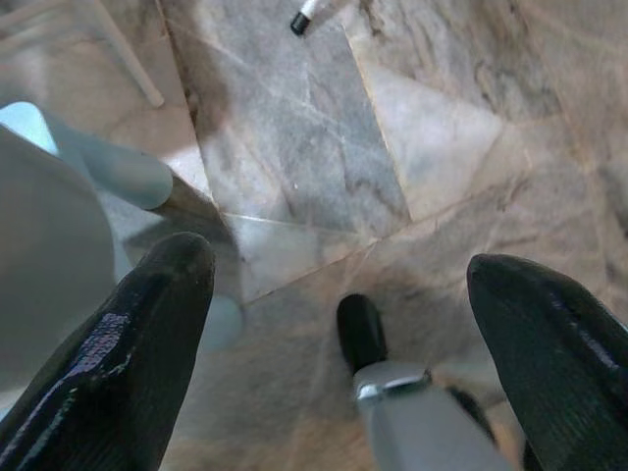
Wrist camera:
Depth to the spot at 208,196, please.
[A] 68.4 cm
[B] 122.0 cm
A
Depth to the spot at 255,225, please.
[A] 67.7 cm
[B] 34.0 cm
A
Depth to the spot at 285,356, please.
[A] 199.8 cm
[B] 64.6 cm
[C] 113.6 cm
B
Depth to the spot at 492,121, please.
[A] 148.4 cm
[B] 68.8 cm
B
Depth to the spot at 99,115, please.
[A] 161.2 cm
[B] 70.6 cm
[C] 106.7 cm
B
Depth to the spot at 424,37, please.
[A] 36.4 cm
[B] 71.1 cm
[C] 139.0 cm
B
